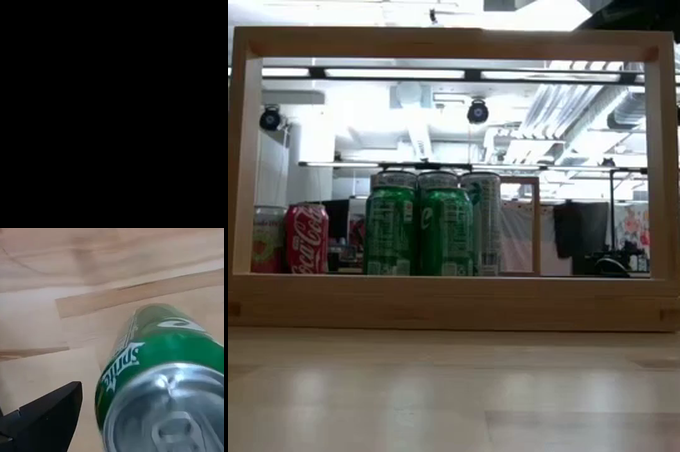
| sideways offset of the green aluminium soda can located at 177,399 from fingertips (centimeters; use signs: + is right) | 0.2 |
